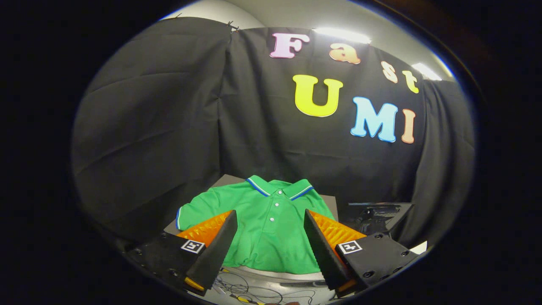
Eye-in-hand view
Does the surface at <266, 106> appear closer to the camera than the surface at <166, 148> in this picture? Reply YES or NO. NO
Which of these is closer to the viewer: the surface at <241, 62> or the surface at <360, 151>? surface at <241, 62>
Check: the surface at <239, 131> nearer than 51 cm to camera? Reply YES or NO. NO
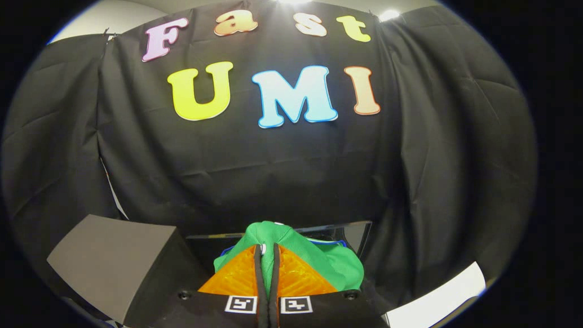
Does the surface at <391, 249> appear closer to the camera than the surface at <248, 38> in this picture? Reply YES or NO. NO
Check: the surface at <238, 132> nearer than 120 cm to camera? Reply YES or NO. YES
